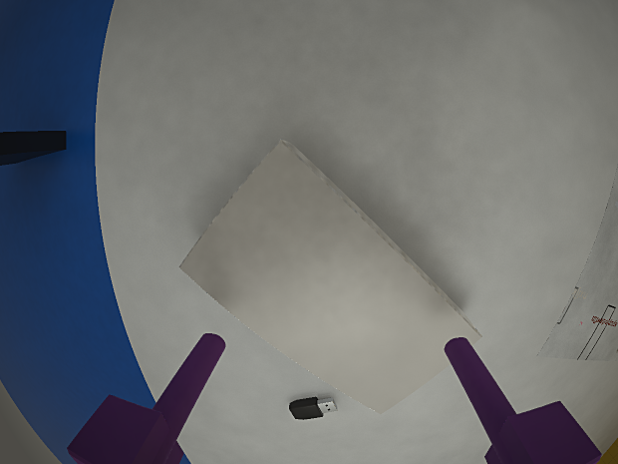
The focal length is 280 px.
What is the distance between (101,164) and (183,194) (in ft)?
0.245

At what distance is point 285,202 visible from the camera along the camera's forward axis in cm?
12.3

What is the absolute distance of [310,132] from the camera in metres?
0.145

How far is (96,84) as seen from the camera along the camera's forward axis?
2.910 ft

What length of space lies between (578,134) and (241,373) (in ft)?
0.987

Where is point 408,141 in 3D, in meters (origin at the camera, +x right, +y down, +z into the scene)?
(0.052, -0.049, 0.141)

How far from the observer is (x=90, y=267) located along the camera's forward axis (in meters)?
1.107

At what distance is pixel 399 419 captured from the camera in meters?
0.194

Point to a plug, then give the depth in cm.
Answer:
(311, 407), 18.3 cm

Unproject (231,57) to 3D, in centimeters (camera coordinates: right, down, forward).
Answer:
(-4.7, -9.7, 13.7)

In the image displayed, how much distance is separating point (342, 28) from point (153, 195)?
148mm

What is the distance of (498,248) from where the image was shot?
151mm

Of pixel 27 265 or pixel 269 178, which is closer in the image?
pixel 269 178

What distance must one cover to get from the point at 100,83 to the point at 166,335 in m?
0.188

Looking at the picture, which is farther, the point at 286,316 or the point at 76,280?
the point at 76,280

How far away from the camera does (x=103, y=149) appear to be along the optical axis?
156 mm

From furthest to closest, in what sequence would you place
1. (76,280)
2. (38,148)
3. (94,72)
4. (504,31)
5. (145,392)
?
(145,392) → (76,280) → (94,72) → (38,148) → (504,31)

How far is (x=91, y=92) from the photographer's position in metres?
0.897

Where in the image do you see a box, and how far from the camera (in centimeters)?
[325, 283], 13.2 centimeters
